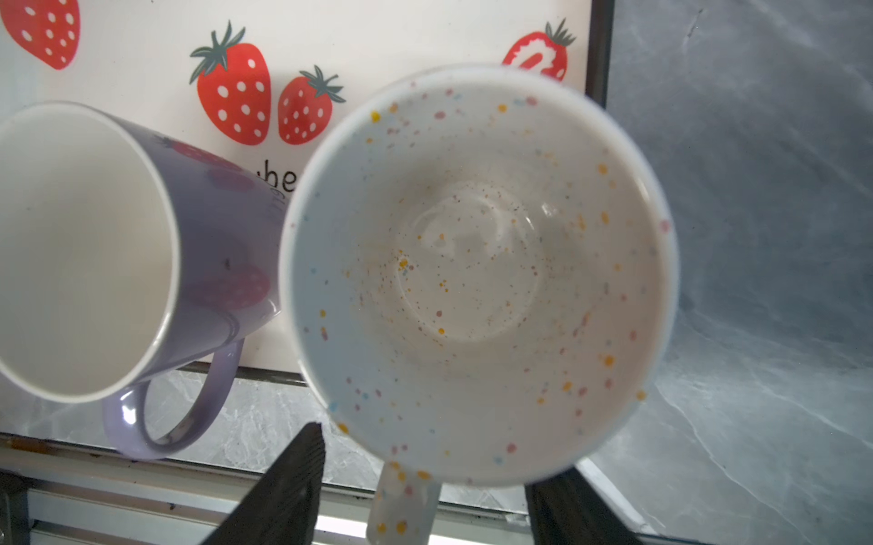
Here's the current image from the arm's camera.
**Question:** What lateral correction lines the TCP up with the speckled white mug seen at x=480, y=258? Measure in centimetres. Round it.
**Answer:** 3 to the right

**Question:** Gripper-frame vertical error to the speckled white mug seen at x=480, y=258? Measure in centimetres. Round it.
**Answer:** 2 up

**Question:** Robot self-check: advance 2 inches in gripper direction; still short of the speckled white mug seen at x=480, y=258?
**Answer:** Yes.

